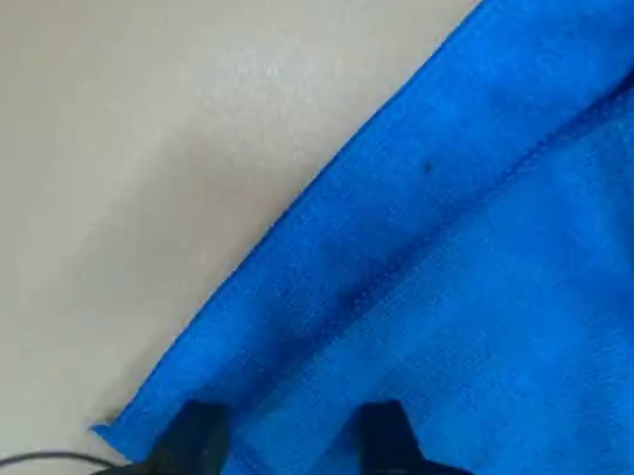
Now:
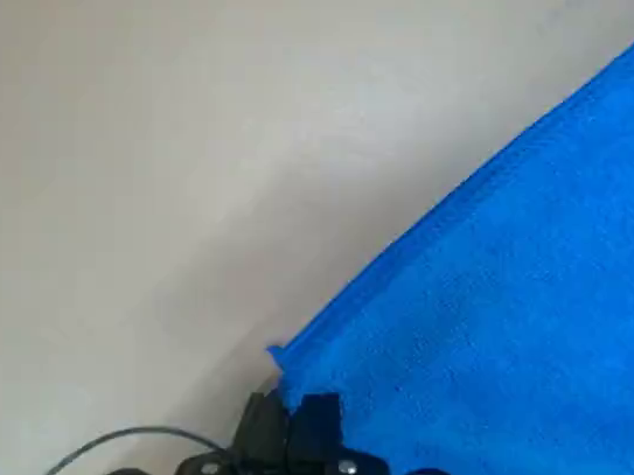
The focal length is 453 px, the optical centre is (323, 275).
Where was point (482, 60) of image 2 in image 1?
[285, 27]
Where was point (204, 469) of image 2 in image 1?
on the gripper
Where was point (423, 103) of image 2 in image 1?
[218, 84]
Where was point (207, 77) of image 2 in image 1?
out of view
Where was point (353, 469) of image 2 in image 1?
on the gripper
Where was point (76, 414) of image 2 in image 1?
out of view
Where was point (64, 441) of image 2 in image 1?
out of view
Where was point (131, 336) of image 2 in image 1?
out of view
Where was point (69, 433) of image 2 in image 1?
out of view
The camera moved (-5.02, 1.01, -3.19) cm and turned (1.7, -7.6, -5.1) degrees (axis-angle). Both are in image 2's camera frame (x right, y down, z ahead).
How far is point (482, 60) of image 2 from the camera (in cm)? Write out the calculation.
Same point in image 1: (285, 27)
Lens distortion: small
With the camera's turn undone = (285, 27) rotated by (-1.7, 7.6, 5.1) degrees = (367, 44)
Parallax in x = 367 − 482 = -115 px
Pixels from centre = 367 − 323 = 44 px
Depth = (focal length × move right − pixels from centre × move ahead) / parallax = (453 × (-5.02) − 44 × (-3.19)) / (-115) = (-2274.06 − (-140.36)) / (-115) = -2133.7 / (-115) = 18.6 cm
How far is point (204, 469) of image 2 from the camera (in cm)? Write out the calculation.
Same point in image 1: it moves with the camera, so can't triangulate
Estimated depth ≈ 10.3 cm
